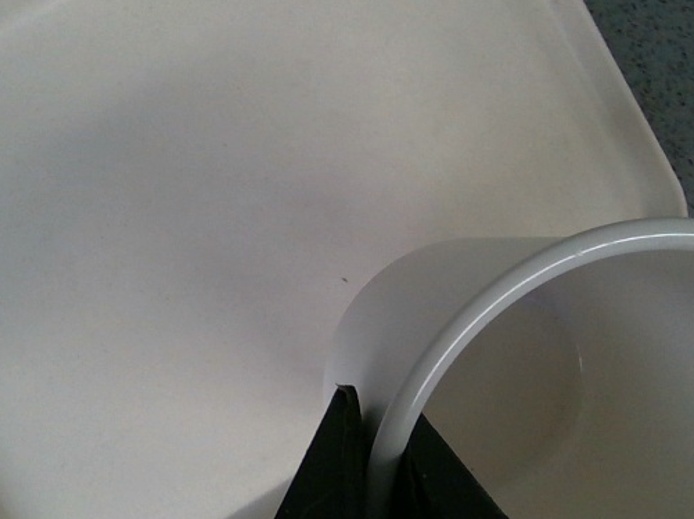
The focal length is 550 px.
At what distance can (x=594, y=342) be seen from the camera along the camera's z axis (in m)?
0.16

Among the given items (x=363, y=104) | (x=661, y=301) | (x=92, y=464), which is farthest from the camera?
(x=363, y=104)

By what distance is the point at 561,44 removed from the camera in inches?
9.32

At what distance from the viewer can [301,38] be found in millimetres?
222

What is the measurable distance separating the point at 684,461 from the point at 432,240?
11.5 cm

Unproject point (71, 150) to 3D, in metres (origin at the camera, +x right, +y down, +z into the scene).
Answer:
(-0.104, -0.041, 0.203)

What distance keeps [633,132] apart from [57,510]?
0.27m

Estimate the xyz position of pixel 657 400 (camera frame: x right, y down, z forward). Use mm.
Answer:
(79, 36, 143)

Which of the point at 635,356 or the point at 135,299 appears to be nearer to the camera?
the point at 635,356

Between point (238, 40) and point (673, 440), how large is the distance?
0.643 feet

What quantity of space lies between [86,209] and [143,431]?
0.281 ft

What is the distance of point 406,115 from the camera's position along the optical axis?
226 millimetres

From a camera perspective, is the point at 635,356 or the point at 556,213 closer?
the point at 635,356

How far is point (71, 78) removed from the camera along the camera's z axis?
0.675ft

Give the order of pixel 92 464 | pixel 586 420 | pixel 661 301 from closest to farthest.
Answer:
pixel 661 301, pixel 586 420, pixel 92 464

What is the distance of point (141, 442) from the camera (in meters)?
0.20

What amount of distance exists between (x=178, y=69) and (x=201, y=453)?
0.15 meters

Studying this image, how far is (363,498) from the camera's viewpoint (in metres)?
0.07

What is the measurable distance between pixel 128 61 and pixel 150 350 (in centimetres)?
11.1

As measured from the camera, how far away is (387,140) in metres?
0.22

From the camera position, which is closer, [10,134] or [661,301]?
[661,301]

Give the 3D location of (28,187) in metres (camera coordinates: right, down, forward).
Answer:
(-0.118, -0.027, 0.200)

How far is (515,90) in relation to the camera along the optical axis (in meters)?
0.23
